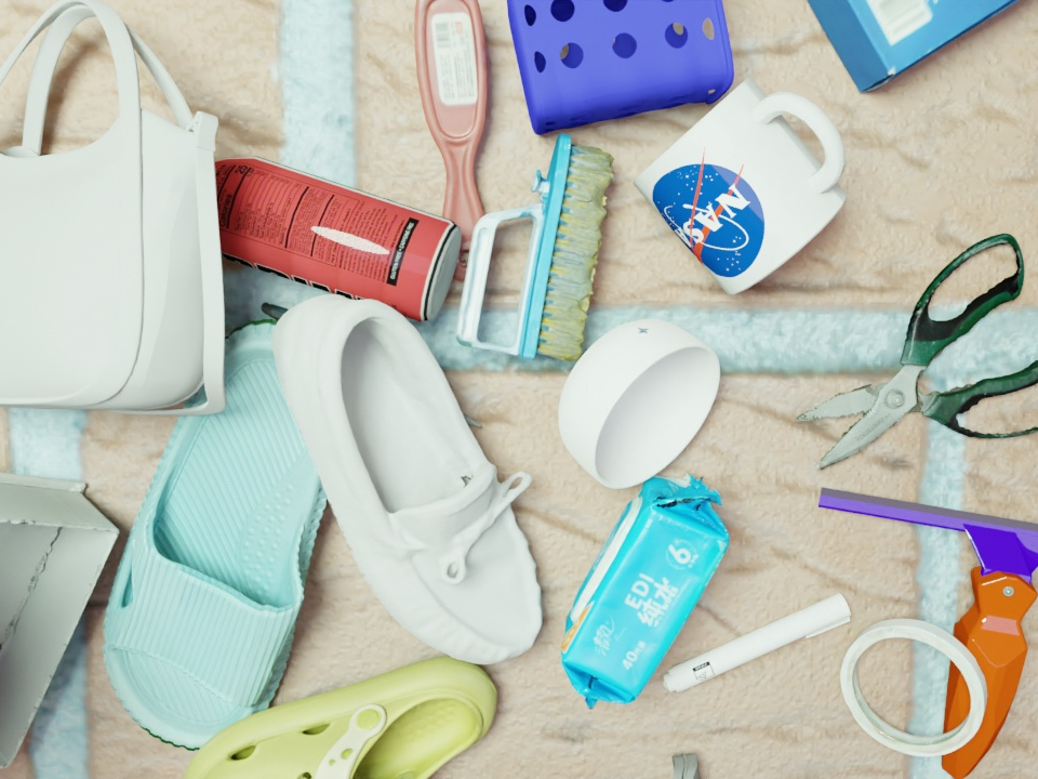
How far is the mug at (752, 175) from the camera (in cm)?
57.8
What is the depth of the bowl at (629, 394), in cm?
59.6
